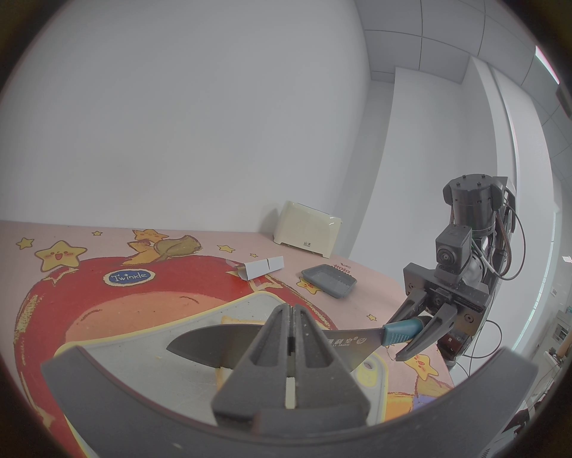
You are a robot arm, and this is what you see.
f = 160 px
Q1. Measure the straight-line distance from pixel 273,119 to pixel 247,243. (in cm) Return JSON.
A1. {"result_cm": 43.1}

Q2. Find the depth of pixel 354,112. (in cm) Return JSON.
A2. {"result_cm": 114.4}

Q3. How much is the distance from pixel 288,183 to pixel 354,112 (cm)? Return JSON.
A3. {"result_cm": 112.4}

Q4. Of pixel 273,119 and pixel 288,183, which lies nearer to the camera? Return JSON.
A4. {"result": "pixel 273,119"}

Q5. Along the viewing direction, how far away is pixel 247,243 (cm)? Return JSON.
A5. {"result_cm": 44.8}

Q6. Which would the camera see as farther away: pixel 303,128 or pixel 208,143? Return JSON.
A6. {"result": "pixel 303,128"}

